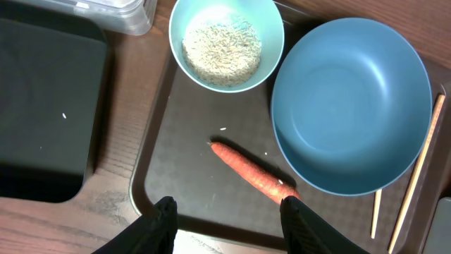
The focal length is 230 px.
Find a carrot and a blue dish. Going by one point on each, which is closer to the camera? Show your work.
Carrot: at (263, 180), depth ≈ 27.1 cm
Blue dish: at (351, 103), depth ≈ 30.5 cm
Depths: 27.1 < 30.5
Answer: carrot
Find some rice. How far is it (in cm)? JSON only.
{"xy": [221, 42], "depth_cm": 26.5}
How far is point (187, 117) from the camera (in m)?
0.278
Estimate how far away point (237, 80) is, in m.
0.265
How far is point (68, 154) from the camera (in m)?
0.262
